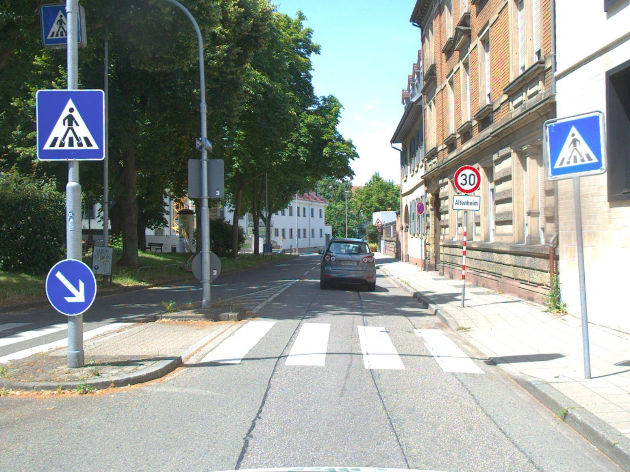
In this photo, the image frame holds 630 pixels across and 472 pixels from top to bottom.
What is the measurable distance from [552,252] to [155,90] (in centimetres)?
1563

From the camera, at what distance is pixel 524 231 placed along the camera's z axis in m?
15.9

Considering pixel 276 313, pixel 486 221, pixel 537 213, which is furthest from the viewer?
pixel 486 221

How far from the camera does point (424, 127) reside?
3017 centimetres

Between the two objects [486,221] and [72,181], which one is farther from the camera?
[72,181]

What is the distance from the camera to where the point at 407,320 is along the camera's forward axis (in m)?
12.9

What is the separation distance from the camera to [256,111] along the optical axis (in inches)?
1288

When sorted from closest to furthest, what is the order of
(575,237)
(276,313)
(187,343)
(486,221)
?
(187,343), (575,237), (276,313), (486,221)

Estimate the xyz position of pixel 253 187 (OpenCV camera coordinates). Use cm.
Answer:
(-522, -394, 5355)

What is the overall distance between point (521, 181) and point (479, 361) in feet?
26.4

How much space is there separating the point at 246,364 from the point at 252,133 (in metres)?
27.0

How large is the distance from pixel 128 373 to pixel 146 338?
124 inches

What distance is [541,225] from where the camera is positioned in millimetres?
14726

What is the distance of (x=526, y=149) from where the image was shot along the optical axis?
1443 centimetres

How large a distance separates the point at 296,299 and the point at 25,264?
1014cm

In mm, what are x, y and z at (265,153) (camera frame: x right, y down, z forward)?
(-3546, -5626, 45092)

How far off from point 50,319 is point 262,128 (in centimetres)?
2201

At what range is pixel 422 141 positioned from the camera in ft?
105

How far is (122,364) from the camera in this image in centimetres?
717

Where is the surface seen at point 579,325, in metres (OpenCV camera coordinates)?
(4.63, 1.50, 11.24)

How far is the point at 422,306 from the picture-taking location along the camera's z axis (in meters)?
15.9

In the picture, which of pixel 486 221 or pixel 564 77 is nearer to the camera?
pixel 564 77

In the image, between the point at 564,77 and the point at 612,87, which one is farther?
the point at 564,77
